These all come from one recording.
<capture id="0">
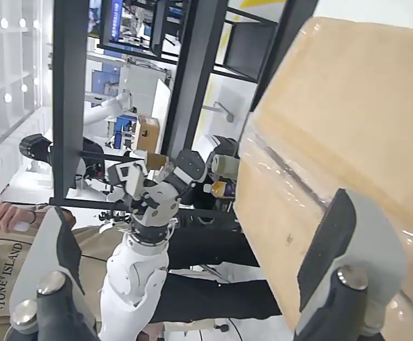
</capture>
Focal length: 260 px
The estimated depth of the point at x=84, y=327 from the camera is 7 cm.
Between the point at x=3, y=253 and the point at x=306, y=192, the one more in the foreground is the point at x=306, y=192.
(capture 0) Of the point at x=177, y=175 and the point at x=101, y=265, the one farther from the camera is the point at x=101, y=265.
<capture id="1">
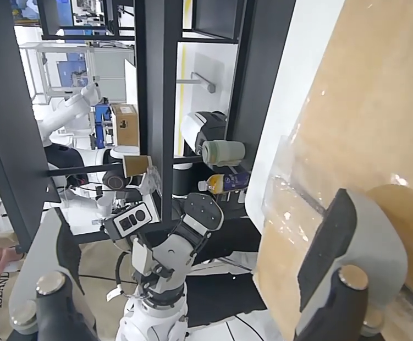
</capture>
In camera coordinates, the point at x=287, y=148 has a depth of 15 cm.
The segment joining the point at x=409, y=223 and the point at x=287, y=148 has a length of 7 cm.
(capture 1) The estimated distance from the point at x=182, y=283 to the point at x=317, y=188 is 31 cm.
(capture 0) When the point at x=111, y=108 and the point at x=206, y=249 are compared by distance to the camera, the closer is the point at x=206, y=249.
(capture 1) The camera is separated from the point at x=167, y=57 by 48 cm.
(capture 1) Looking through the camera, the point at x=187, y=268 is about 36 cm away.
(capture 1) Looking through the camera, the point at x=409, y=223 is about 9 cm away.
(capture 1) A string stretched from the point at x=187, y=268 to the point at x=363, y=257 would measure 31 cm.
